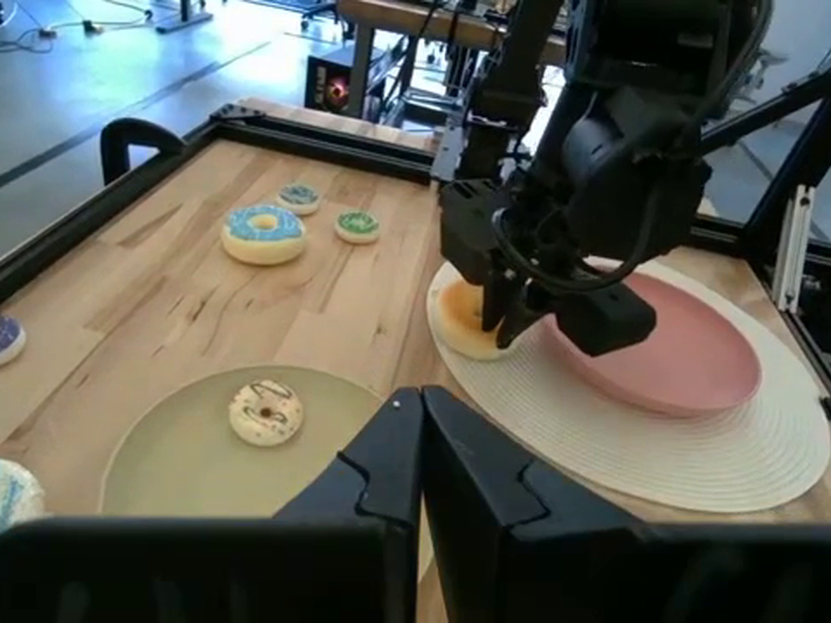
Question: Which sits closer to the camera, the pink dish at x=686, y=374 or the tiny cream donut at x=267, y=407, in this frame?
Answer: the tiny cream donut

Question: For a 0.02 meters opening, is the tiny cream donut at x=267, y=407 narrow enough? Write 1 for yes and 0 for no.
Answer: 0

Question: Find the real distance, not the image one, between the tiny cream donut at x=267, y=407 and the white-iced donut at x=296, y=198.
Answer: 0.332 meters

